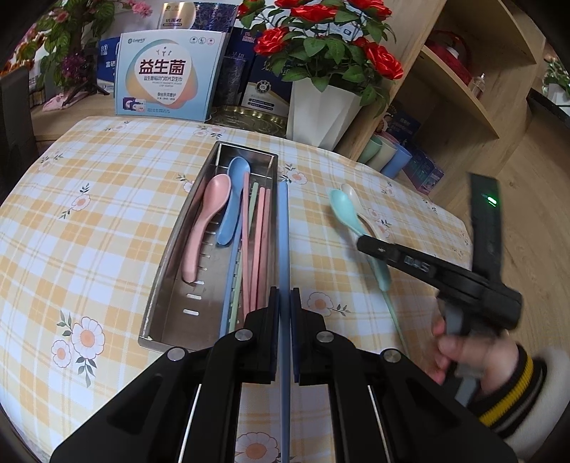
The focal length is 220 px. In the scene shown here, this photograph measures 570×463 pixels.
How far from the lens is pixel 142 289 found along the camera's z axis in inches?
6.77

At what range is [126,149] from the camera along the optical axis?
28.1 centimetres

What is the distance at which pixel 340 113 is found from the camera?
0.392 meters

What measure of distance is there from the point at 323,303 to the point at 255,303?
7.8 cm

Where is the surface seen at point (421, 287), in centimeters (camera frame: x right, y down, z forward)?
(23.2, 8.5, 30.8)

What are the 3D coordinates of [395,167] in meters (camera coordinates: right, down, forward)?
(0.337, -0.208, 0.572)

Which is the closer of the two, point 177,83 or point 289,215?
point 289,215

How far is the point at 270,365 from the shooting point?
0.219 feet

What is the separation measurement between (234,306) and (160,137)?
338 mm

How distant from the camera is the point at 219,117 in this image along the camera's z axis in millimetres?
505

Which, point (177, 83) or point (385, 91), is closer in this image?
point (385, 91)

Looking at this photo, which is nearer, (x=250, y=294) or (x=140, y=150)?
(x=250, y=294)

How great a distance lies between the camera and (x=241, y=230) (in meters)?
0.250

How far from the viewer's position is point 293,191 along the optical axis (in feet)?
1.131

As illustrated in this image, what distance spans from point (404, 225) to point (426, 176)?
0.379 m

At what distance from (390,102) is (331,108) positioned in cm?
12.9

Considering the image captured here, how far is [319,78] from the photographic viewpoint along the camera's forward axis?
310 mm
